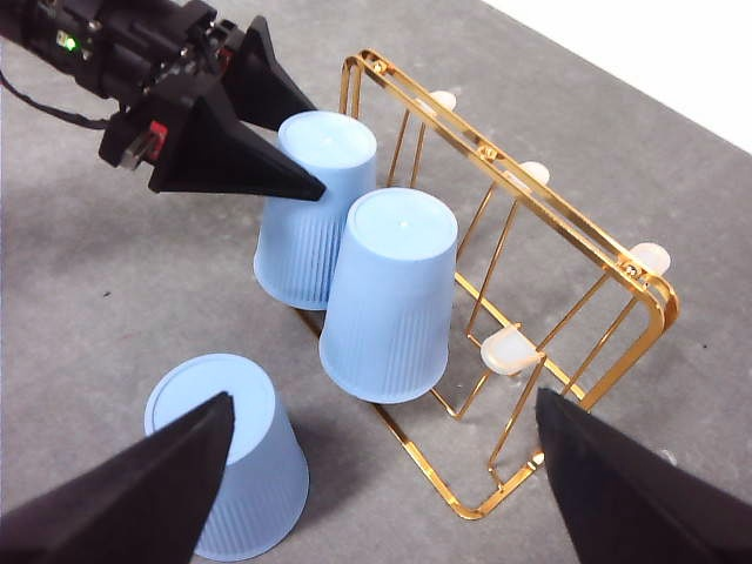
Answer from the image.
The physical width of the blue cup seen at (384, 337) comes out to 0.07 meters.
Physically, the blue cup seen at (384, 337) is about 0.13 meters in length.
